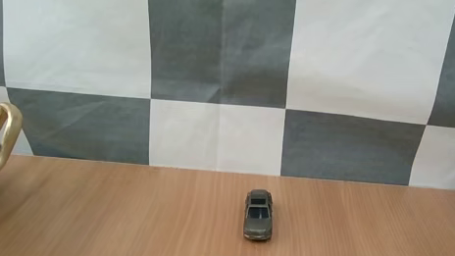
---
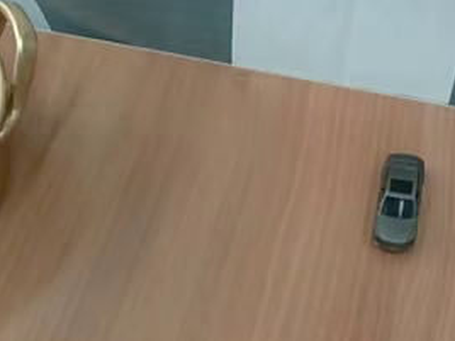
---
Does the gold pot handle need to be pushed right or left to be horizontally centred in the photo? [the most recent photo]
Right.
